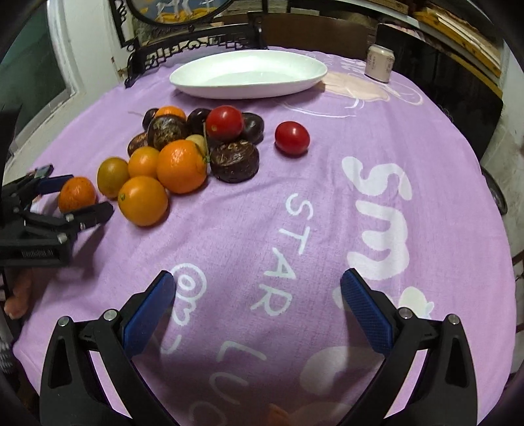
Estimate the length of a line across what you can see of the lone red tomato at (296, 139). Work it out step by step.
True size ~ 3.0 cm
Edge pixels: (274, 139), (310, 139)
Apparent size = 310 - 274 = 36 px
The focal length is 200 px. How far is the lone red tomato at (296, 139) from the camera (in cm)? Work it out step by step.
Depth = focal length * true size / apparent size = 200 * 3.0 / 36 = 16.7 cm
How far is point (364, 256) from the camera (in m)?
0.12
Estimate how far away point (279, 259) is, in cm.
12.0
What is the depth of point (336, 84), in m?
0.28
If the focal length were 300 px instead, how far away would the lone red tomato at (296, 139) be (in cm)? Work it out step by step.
Depth = focal length * true size / apparent size = 300 * 3.0 / 36 = 25.0 cm
